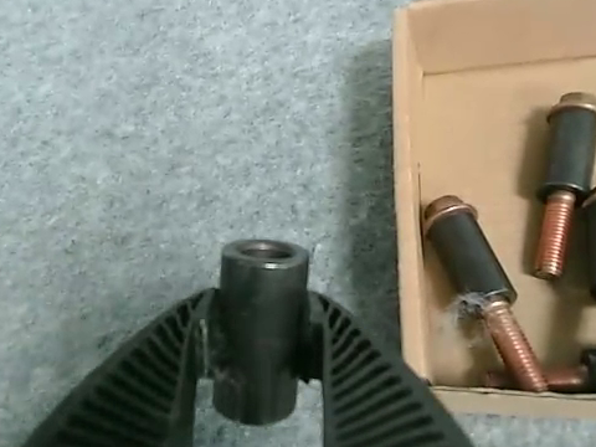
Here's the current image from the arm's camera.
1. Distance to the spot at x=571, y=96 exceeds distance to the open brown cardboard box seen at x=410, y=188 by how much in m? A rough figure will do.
0.03
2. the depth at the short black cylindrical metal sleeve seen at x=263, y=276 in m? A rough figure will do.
0.12
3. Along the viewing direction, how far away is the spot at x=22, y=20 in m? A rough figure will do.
0.35
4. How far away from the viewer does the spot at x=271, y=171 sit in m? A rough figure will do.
0.25
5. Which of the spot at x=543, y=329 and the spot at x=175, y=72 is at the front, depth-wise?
spot at x=543, y=329
